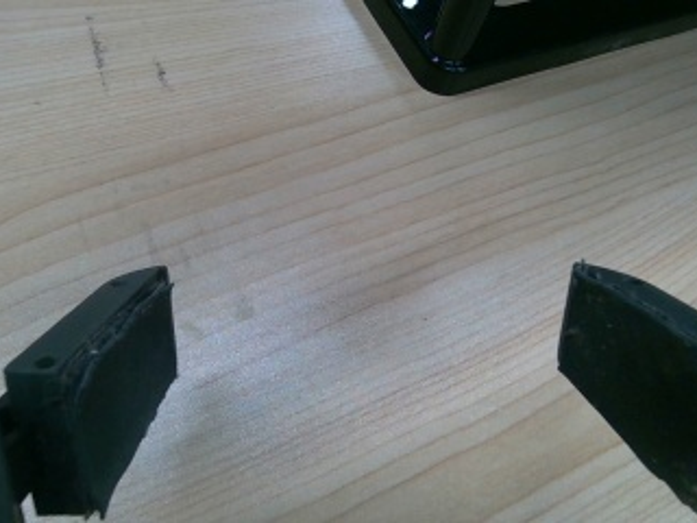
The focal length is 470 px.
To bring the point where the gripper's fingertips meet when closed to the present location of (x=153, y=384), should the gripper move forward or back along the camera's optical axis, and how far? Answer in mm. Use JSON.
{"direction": "back", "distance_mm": 29}

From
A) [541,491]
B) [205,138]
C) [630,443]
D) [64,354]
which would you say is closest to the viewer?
[64,354]

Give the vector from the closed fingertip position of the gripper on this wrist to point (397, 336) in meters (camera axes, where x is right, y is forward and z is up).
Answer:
(0.013, 0.033, -0.016)

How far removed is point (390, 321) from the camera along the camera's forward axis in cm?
14.9

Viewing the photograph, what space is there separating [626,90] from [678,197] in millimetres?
54

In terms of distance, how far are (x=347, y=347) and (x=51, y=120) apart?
0.131m

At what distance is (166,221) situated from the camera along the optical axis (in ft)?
0.497

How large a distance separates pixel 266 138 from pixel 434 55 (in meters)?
0.073

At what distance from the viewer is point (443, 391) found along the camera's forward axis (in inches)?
5.60

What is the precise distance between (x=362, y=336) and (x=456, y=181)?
0.229 ft

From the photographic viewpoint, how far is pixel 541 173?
184 mm

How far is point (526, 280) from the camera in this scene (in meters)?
0.163

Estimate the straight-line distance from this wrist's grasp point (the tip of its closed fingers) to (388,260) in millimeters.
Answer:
46

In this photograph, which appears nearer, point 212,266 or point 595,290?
point 595,290

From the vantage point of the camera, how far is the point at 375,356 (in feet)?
0.472

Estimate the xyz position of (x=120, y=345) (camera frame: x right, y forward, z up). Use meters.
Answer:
(-0.035, 0.071, -0.013)

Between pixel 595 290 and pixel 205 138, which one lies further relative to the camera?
pixel 205 138

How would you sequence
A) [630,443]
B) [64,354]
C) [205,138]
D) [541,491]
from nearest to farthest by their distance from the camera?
[64,354] → [630,443] → [541,491] → [205,138]

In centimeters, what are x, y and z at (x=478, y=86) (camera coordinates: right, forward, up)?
(5.2, 19.6, 7.1)

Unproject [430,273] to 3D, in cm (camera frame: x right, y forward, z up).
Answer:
(2.7, 15.9, -0.4)

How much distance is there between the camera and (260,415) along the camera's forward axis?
131 mm

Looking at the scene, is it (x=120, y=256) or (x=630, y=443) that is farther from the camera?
(x=120, y=256)

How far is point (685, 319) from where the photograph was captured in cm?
7.4

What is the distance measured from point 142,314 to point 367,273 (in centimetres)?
8.7

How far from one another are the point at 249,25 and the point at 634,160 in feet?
0.542

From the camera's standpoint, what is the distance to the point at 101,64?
0.571 feet

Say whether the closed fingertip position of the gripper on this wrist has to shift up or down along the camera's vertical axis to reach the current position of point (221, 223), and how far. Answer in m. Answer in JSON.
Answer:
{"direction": "up", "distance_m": 0.020}
